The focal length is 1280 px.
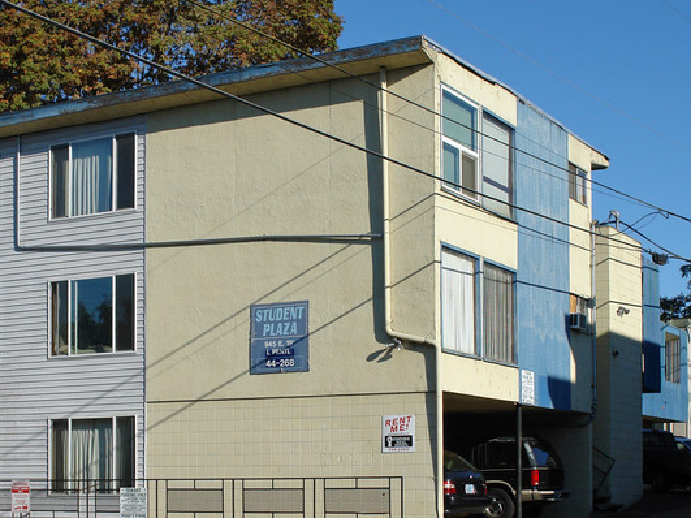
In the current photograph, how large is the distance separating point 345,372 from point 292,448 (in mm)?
1755

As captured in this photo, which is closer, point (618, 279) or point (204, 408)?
point (204, 408)

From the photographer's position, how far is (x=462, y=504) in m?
23.9

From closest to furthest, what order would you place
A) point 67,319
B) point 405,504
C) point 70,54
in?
point 405,504 < point 67,319 < point 70,54

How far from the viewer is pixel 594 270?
30403 millimetres

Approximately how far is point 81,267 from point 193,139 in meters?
3.68

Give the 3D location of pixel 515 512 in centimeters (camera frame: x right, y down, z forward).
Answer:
(330, 492, 2530)

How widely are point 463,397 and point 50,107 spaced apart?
34.0 feet

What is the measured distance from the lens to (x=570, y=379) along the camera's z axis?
28.2 meters

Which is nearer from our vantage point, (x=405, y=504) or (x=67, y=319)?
(x=405, y=504)

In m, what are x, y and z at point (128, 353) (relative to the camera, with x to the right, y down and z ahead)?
(-4.36, 1.90, 25.54)

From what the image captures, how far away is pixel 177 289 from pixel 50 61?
1227 cm

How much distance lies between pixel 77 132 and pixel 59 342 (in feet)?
14.6

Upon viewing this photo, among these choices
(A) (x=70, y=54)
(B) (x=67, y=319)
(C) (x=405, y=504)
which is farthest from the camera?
(A) (x=70, y=54)

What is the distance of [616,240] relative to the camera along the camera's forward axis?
3076 cm

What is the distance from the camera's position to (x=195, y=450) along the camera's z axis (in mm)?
24492

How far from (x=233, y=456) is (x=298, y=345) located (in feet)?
8.16

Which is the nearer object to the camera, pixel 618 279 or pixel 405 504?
pixel 405 504

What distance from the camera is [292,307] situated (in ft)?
78.5

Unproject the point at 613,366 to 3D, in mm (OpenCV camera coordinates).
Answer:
(6161, 2488, 30379)

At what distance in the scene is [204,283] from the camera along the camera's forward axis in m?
24.9

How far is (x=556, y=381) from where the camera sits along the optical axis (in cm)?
2749

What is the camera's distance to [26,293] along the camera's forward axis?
1057 inches
